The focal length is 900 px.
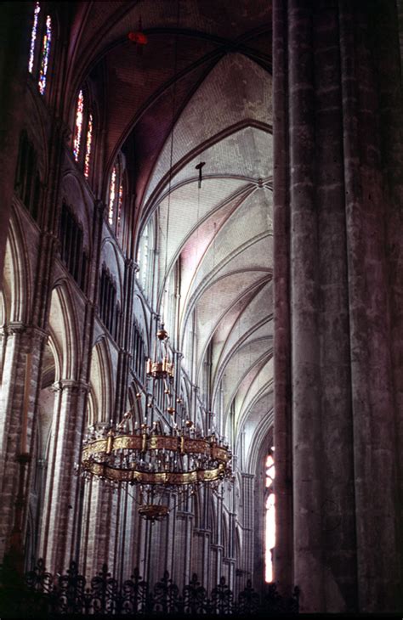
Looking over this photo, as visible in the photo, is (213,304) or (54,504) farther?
(213,304)

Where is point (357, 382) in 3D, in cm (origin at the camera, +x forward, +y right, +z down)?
(883, 152, 71)

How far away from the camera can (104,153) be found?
2406 centimetres

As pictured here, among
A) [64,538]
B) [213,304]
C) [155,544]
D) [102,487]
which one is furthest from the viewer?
[213,304]

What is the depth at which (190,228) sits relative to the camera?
30.1 meters

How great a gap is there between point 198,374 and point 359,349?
2729cm

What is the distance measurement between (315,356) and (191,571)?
90.9 ft

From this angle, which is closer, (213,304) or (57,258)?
(57,258)

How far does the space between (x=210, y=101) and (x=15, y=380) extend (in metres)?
11.9

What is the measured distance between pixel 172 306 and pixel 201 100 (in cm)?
887

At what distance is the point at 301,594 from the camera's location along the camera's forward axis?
841cm

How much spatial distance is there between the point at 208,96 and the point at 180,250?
6.30 m

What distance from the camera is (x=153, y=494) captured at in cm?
1995

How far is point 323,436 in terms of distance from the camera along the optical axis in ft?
29.4

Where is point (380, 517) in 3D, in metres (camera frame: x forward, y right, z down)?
(8.31, 1.65, 1.91)

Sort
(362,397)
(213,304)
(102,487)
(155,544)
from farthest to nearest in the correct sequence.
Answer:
(213,304) → (155,544) → (102,487) → (362,397)

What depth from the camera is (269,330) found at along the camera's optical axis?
129 ft

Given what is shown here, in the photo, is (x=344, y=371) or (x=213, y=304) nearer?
(x=344, y=371)

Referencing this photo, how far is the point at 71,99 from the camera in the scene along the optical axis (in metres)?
21.0

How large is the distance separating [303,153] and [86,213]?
13.2 meters

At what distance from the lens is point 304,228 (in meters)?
9.76

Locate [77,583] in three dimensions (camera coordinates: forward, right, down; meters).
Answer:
(8.37, -1.15, 2.53)

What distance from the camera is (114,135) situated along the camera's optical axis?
2428 cm
